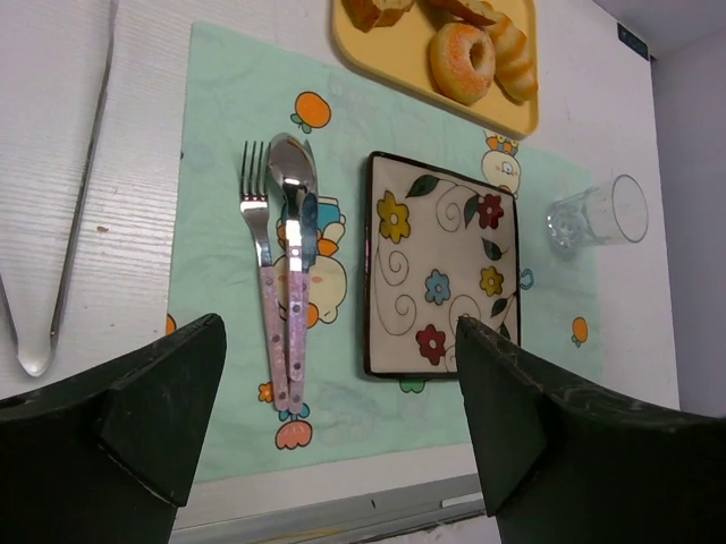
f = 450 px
Q1. Would the gripper still be short of the doughnut at 462,56 after advancing 0.9 metres in the direction it points? True or false?
A1. False.

Q2. Distance of the yellow tray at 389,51 from the gripper fingertips? I need it in m. Use a full sentence.
A2. Measured from the fingertips, the yellow tray is 0.404 metres away.

Q3. Left/right offset of the doughnut at 462,56 with respect to the end effector? I need it in m. Use a full sentence.
A3. To be in line with the doughnut at 462,56, the fingertips should slide 0.117 metres to the right.

